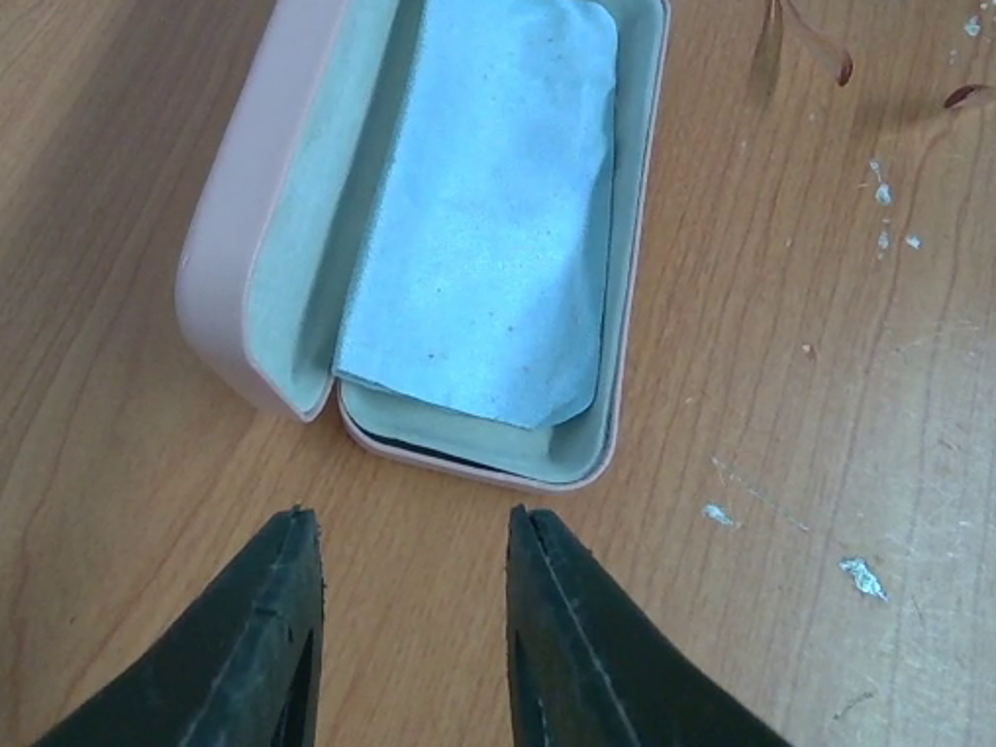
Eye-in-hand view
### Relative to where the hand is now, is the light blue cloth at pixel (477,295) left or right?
right

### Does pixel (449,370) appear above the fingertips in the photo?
yes

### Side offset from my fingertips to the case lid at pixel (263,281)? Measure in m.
left by 0.027

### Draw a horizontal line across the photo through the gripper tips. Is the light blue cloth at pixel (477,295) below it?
no

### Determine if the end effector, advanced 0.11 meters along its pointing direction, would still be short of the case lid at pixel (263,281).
no

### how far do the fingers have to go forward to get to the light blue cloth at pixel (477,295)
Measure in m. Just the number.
0.111

